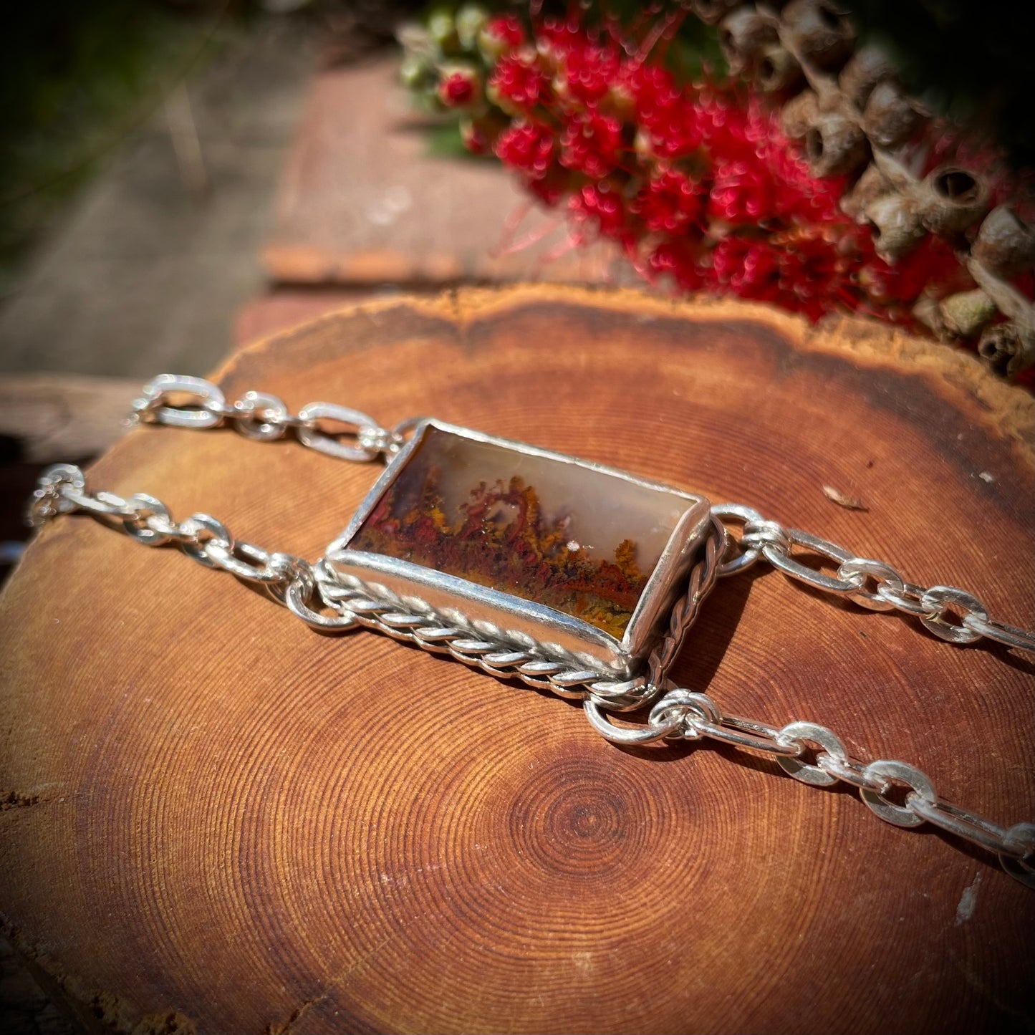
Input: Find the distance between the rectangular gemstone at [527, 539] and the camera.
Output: Maybe 12.0 cm.
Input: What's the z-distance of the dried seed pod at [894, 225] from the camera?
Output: Depth: 12.7 cm.
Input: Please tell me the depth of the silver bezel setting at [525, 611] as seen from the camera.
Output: That's 11.6 cm.
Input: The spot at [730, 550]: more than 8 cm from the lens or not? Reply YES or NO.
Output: YES
